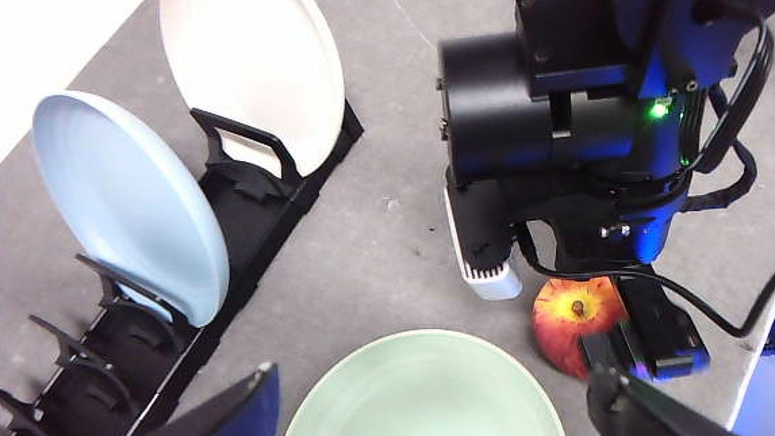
How far should the end effector advance along its axis to be level with the apple at pixel column 575, row 310, in millimetres? Digits only.
231

Along the approach direction, how far must the gripper still advance to reach the light blue plate at pixel column 126, row 197, in millimetres? Digits only.
365

Based on this wrist cam shot, is the apple at pixel column 575, row 310 left of where the TCP is now?
Nope.

